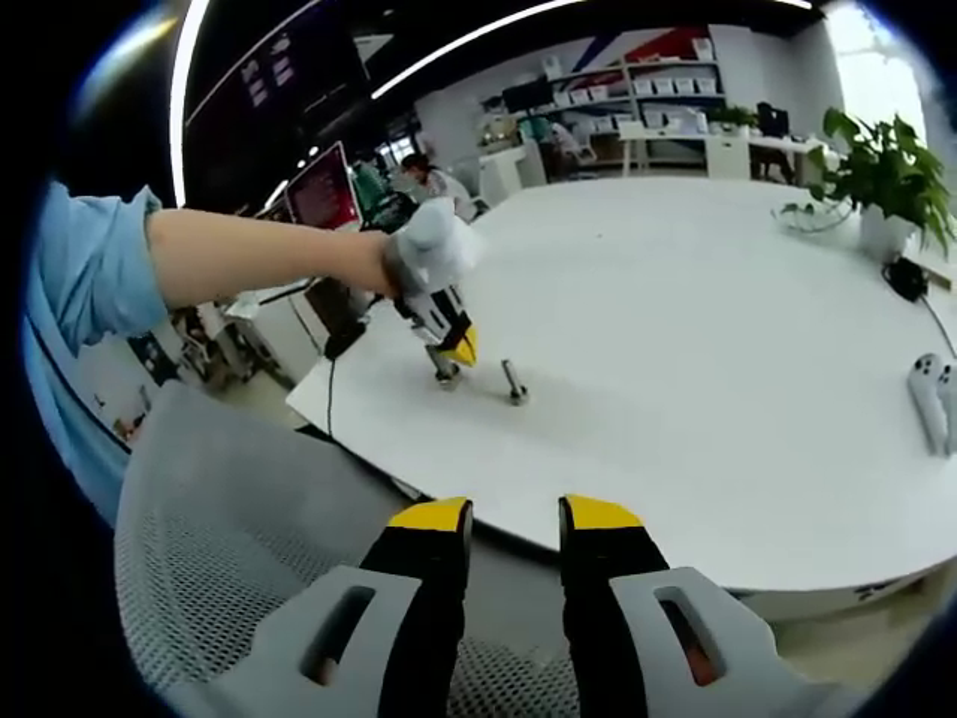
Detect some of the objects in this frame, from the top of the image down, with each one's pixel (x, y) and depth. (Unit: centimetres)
1. computer monitor: [537, 93]; 274.2 cm
2. white storage bin: [654, 118]; 320.0 cm
3. white storage bin: [603, 124]; 365.3 cm
4. computer monitor: [322, 195]; 70.4 cm
5. metal bolt: [518, 392]; 35.6 cm

